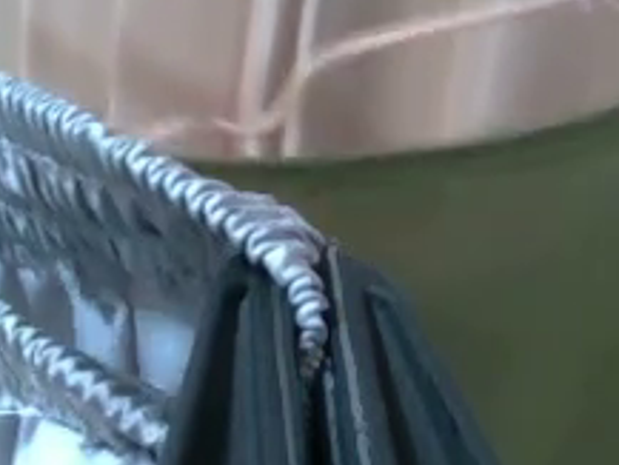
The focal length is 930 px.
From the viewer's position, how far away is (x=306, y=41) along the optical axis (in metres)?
0.628

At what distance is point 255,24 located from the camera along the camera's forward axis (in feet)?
2.111

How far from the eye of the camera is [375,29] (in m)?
0.609

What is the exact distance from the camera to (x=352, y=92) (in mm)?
624

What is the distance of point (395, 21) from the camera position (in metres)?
0.602

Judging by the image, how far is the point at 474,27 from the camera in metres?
0.580
